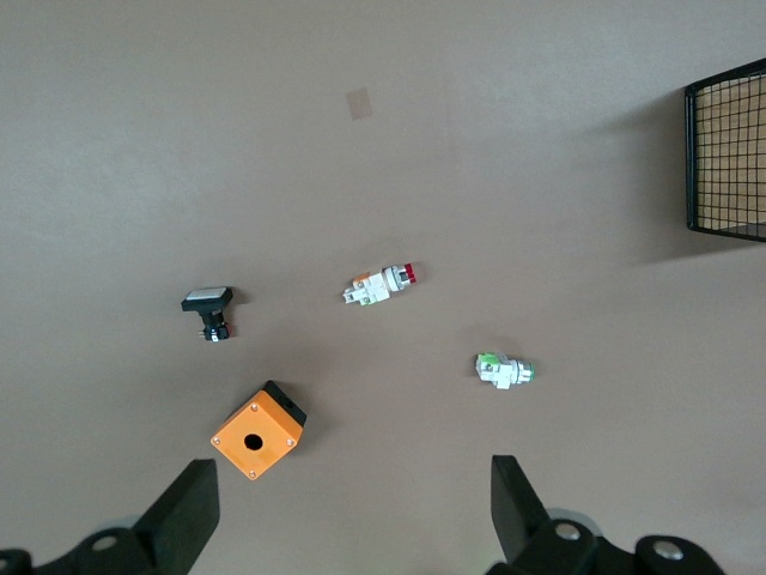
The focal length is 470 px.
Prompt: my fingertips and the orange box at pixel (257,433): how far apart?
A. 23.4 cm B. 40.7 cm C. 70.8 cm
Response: B. 40.7 cm

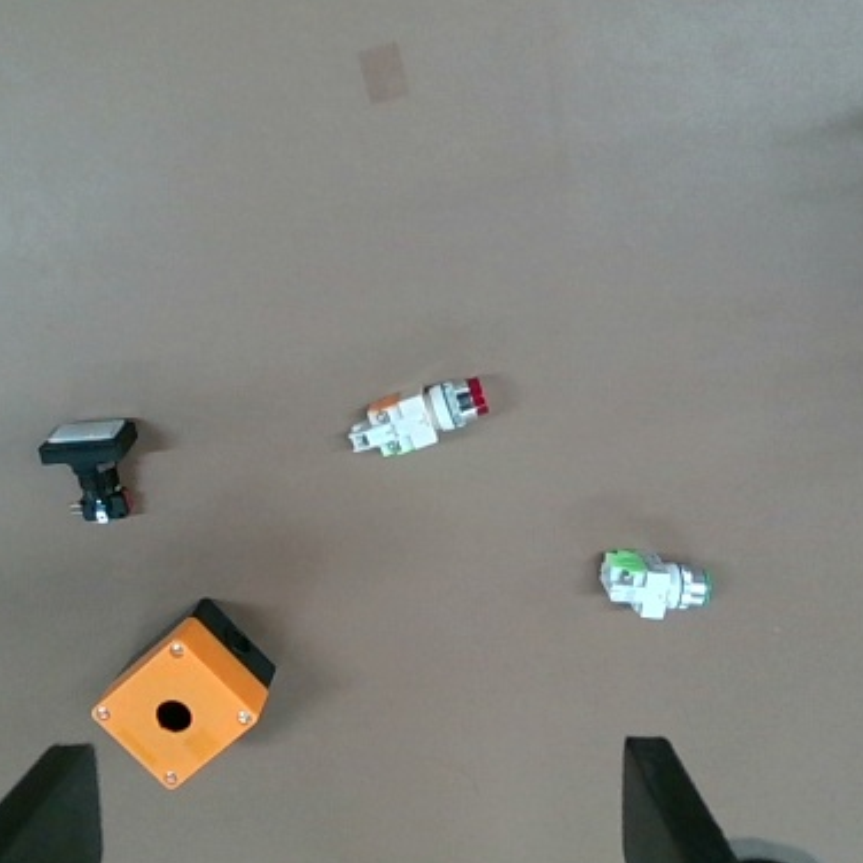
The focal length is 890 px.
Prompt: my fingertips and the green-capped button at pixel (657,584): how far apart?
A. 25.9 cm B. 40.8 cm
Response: B. 40.8 cm

